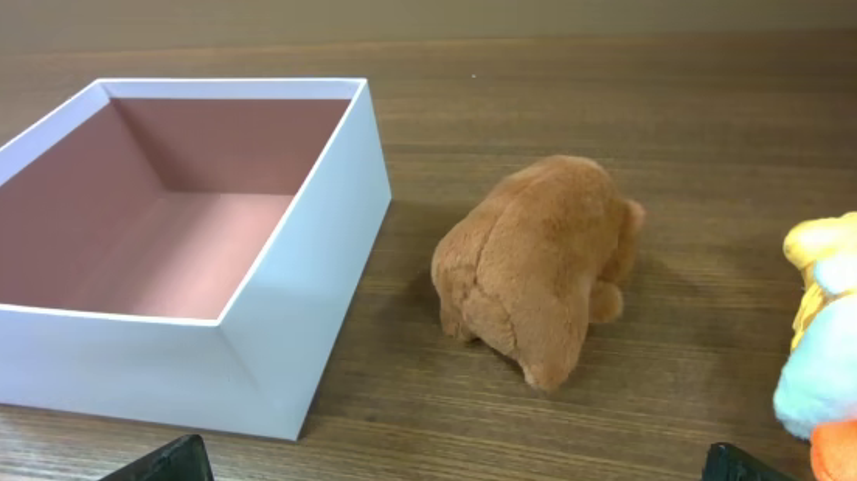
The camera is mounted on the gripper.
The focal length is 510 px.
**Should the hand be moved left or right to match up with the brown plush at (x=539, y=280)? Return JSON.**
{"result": "right"}

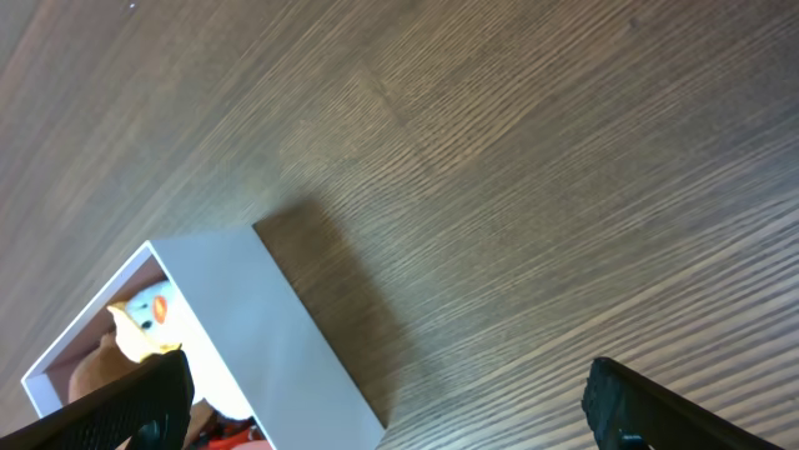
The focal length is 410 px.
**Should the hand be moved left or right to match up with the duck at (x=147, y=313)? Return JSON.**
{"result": "left"}

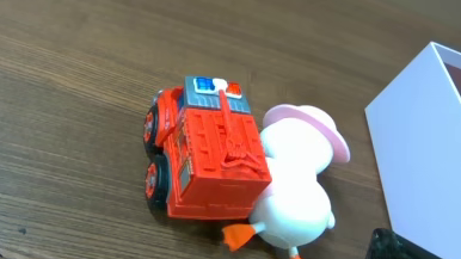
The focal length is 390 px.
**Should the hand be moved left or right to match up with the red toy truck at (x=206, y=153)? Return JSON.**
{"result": "right"}

